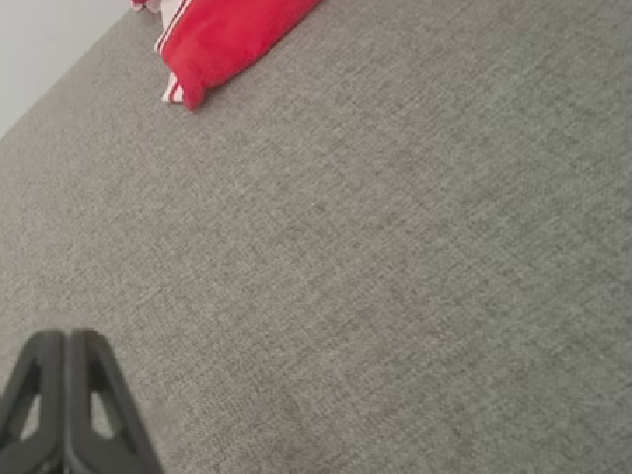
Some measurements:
the spot at 454,70 depth - 21.1 cm
nearer item, the spot at 576,467 vs the spot at 590,177 - the spot at 576,467
the spot at 576,467 / the spot at 454,70 distance - 11.4 cm
direct distance the spot at 488,295–the spot at 478,177 - 3.4 cm
nearest pick (the spot at 488,295, the spot at 561,473) - the spot at 561,473
distance camera to the spot at 331,326 - 17.6 cm
